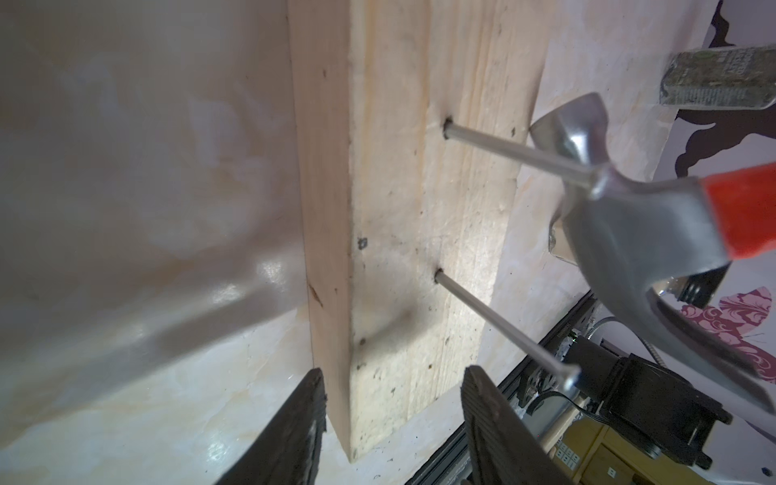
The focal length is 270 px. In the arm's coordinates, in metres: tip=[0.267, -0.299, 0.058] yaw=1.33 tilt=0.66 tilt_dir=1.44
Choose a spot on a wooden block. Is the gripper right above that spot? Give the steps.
Wooden block: at (408, 197)
Going straight down, the gripper lands at: (381, 373)
Error right in the image ≈ 0.010 m
Error up in the image ≈ 0.061 m
Image right, in the arm's axes = (cos(yaw), sin(yaw)) = (cos(1.33), sin(1.33)) = (0.238, 0.971)
Image up, in the arm's axes = (-sin(yaw), cos(yaw)) = (-0.971, 0.238)
Move = error right × image right + error up × image up = 0.010 × (0.238, 0.971) + 0.061 × (-0.971, 0.238) = (-0.057, 0.024) m
New position = tip + move = (0.267, -0.299) + (-0.057, 0.024) = (0.210, -0.275) m
Length of the move = √((-0.057)² + 0.024²) = 0.062 m
Lined up (within 0.02 m)? 0.062 ≥ 0.02, so no
